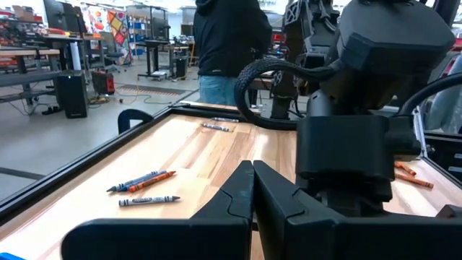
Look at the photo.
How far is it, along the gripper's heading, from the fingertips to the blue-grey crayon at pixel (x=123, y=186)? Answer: 0.241 m.
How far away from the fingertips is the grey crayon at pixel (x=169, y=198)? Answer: 0.302 m.
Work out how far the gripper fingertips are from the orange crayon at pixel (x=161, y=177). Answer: 0.357 m.
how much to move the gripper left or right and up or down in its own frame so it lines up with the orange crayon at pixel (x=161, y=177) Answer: 0.143 m left, 0.170 m down.
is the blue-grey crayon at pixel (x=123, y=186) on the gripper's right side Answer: No.
